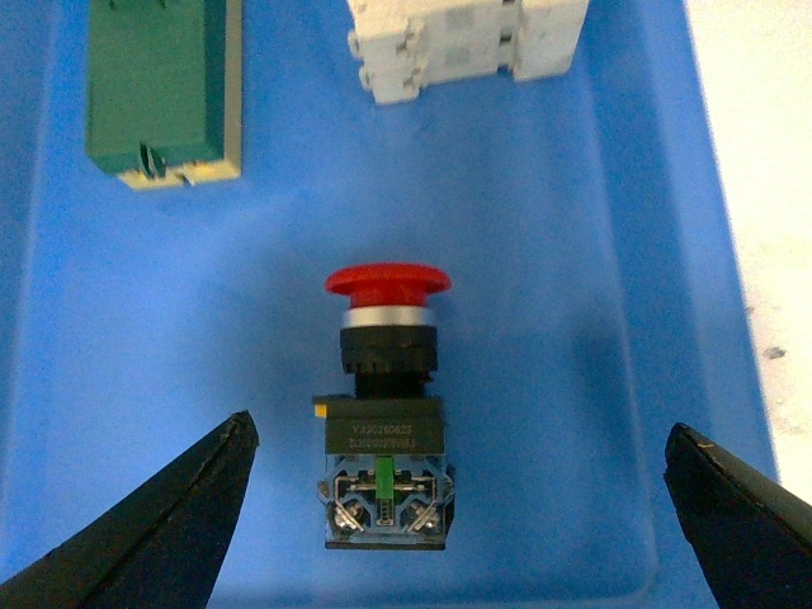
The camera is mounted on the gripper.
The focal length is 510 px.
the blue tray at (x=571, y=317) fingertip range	8.3 centimeters
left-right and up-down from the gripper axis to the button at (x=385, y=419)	1.4 centimeters to the left, then 2.2 centimeters down
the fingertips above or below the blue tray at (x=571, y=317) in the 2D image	below
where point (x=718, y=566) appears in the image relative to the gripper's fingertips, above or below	below
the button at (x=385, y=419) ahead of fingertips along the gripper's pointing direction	2.4 centimeters
